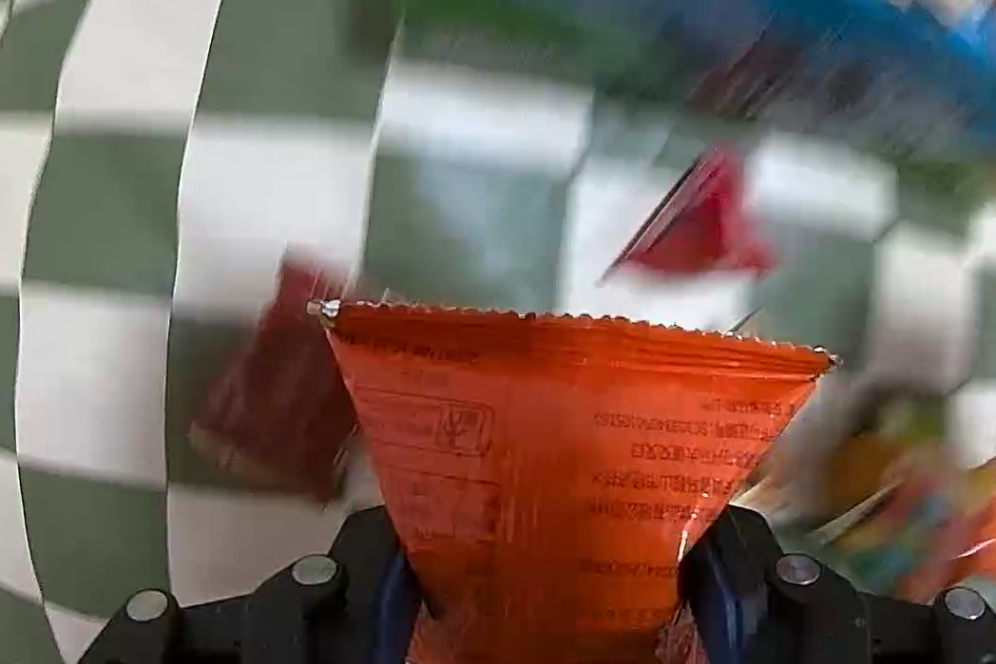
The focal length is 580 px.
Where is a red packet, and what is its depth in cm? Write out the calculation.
Location: (698, 220)
Endpoints: (686, 171), (690, 277)
Size in pixels = sqrt((690 - 686)^2 + (277 - 171)^2) = 106 px
Actual size ≈ 3.9 cm
Depth = focal length * actual size / size in pixels = 580 * 3.9 / 106 = 21.3 cm
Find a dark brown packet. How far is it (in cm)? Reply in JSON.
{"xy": [272, 401], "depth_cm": 18.3}
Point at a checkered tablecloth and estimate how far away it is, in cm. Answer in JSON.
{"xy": [70, 155], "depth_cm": 16.3}
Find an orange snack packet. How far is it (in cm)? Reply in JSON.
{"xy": [566, 466], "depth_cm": 7.6}
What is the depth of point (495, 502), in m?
0.08
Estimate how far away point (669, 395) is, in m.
0.07
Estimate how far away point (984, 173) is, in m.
0.22
